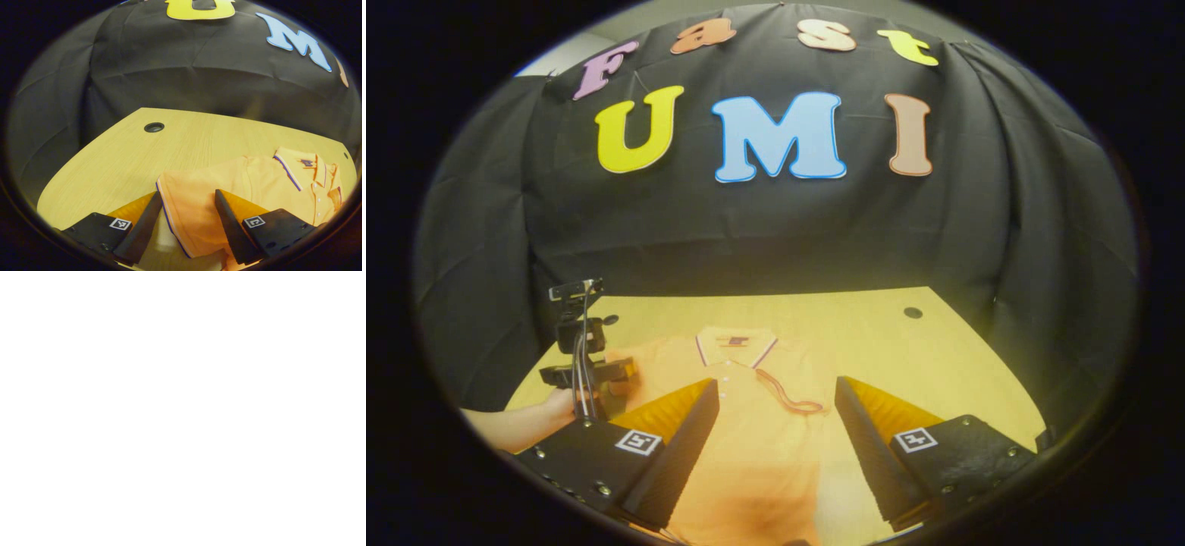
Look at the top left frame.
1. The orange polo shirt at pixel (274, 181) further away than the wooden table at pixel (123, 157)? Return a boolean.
false
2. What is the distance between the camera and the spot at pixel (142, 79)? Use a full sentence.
The spot at pixel (142, 79) appears at a camera distance of 18.0 inches.
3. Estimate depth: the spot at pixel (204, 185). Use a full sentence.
The spot at pixel (204, 185) is at a depth of 6.4 inches.
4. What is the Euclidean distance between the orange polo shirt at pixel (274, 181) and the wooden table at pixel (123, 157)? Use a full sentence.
The estimated distance from the wooden table at pixel (123, 157) to the orange polo shirt at pixel (274, 181) is 11.3 inches.
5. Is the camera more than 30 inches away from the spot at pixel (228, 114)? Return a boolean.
false
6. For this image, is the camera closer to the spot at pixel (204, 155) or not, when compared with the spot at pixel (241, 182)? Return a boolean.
false
